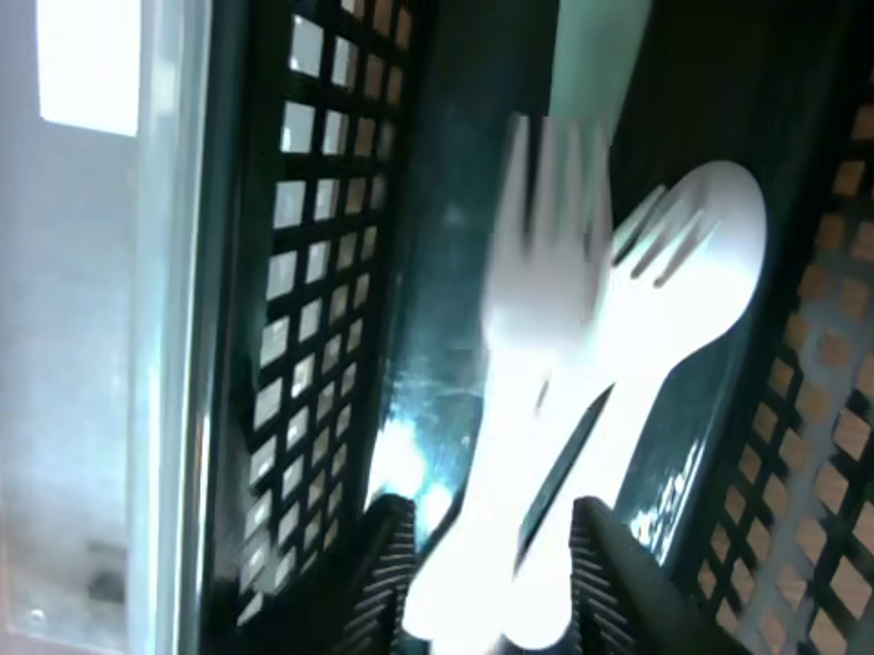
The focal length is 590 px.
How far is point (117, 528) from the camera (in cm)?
20.3
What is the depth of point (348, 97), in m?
0.110
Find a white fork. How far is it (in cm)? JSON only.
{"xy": [538, 217], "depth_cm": 14.8}
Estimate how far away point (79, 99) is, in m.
0.165
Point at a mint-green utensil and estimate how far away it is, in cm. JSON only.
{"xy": [599, 44], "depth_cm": 14.1}
